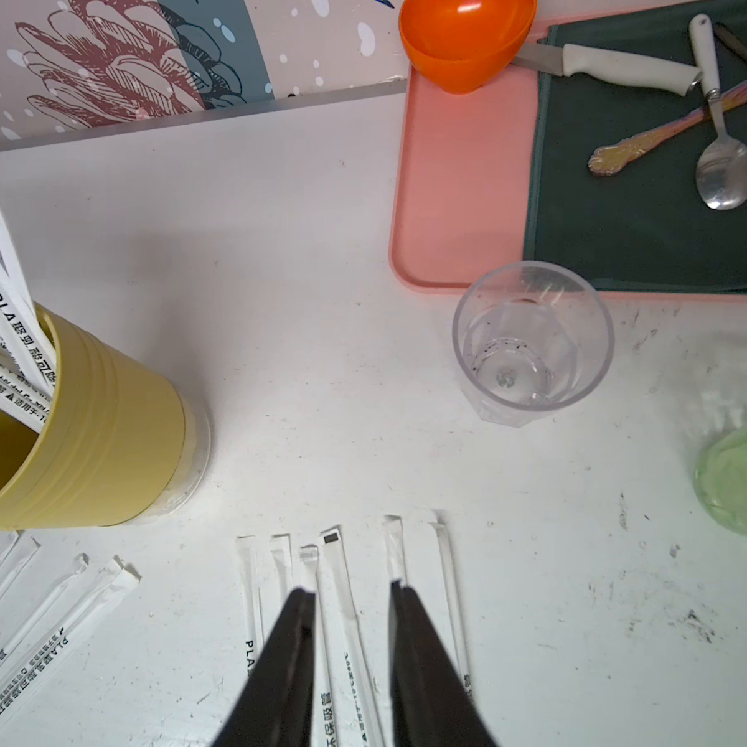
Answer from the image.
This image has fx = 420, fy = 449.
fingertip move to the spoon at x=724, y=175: Right 0.28 meters / up 0.07 meters / forward 0.28 meters.
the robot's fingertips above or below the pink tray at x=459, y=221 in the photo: Below.
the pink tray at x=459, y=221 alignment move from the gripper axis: Right 0.09 meters / up 0.03 meters.
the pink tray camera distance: 0.36 meters.
